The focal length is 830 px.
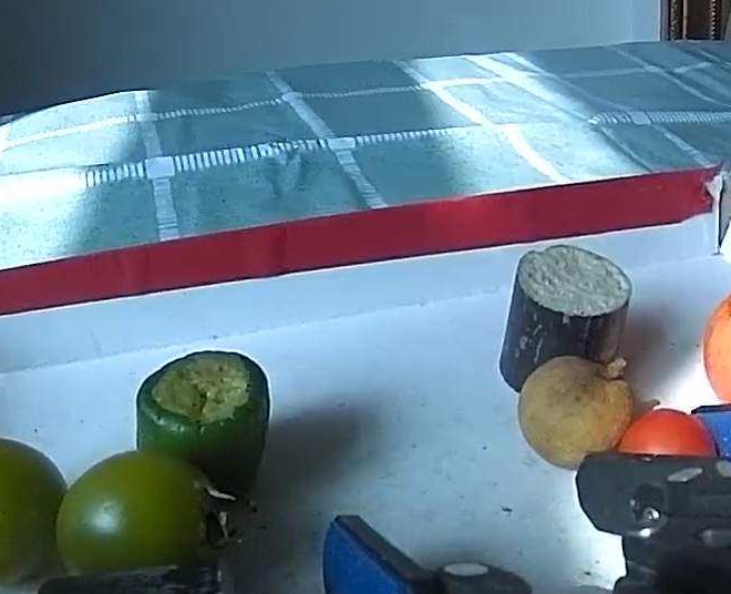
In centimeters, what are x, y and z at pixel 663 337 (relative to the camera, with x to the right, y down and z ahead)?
(10.0, 1.2, 26.0)

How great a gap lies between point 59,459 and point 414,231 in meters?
0.13

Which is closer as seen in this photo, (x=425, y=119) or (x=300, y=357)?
(x=300, y=357)

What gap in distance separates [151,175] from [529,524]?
0.26m

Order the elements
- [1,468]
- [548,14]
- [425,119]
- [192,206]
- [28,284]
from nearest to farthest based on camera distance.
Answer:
1. [1,468]
2. [28,284]
3. [192,206]
4. [425,119]
5. [548,14]

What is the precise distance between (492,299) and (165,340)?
0.358ft

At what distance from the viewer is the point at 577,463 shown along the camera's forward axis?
0.663ft

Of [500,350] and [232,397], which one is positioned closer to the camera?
[232,397]

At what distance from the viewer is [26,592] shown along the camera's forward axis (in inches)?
6.59

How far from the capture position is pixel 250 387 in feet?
0.62

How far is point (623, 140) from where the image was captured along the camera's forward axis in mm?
421

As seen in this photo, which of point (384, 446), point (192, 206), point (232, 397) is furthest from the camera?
point (192, 206)

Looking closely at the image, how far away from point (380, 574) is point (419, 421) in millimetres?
114

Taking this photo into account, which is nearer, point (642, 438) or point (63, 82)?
point (642, 438)

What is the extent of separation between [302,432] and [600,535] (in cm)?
8.4

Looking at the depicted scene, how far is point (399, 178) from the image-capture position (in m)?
0.38

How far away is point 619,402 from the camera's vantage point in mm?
200

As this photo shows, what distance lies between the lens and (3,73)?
3.365 ft

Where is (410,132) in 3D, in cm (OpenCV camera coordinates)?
(2.5, -8.5, 42.9)

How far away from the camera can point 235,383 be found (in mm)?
189

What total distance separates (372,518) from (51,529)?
0.08 m

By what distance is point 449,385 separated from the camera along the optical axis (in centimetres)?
23.9

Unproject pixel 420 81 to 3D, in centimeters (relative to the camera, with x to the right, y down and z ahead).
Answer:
(3.9, -13.6, 52.0)
